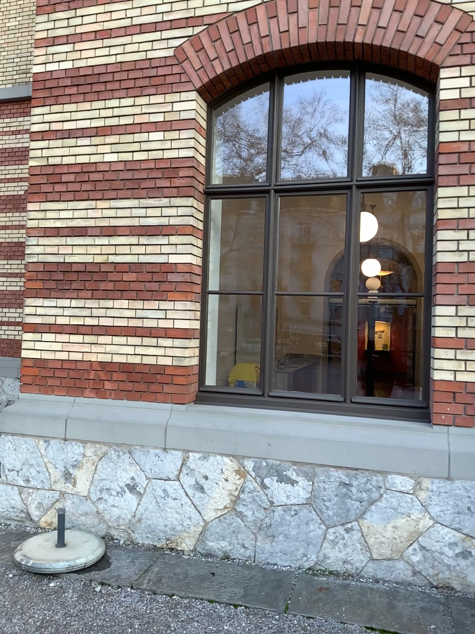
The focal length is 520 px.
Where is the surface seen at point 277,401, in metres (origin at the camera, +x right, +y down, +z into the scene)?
(0.30, 0.67, 3.84)

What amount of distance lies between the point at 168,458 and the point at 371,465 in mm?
1416

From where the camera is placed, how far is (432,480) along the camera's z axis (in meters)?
3.29

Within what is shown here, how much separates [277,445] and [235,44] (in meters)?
2.90

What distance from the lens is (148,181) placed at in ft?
13.2

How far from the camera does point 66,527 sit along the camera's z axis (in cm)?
384

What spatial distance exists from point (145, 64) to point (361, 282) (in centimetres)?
235

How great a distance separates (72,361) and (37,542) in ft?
4.30

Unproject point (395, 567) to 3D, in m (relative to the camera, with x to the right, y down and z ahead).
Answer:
(1.01, 1.64, 3.34)

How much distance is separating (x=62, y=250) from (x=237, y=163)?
5.36 feet

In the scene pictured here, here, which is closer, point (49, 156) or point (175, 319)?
point (175, 319)

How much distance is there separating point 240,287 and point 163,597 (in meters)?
2.37

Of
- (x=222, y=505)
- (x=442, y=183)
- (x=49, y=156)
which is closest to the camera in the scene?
(x=442, y=183)

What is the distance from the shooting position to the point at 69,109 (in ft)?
13.9

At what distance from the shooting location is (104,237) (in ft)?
13.5

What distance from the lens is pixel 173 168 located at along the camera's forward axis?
13.0 feet

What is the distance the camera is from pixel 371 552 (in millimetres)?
3398

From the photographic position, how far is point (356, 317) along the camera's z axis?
382 cm

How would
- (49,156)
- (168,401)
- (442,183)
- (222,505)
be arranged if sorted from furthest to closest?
1. (49,156)
2. (168,401)
3. (222,505)
4. (442,183)

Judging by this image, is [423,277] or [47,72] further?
[47,72]

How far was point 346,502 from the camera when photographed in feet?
11.3

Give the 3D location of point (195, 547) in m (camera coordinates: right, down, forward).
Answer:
(-0.29, 1.66, 3.67)

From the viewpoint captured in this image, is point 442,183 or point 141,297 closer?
point 442,183
